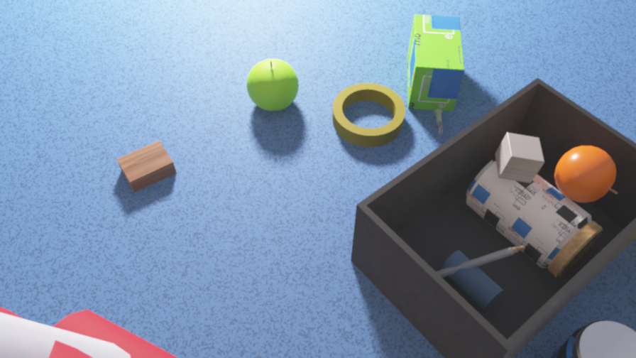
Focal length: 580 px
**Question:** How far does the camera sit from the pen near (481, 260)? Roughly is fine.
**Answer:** 25 inches.

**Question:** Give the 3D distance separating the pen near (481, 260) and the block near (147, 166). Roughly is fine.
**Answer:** 17 inches.

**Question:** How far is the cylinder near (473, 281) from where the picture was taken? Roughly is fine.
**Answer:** 25 inches.

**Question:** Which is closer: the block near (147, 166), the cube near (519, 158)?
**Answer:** The cube.

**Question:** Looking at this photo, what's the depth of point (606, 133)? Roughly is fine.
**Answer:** 26 inches.

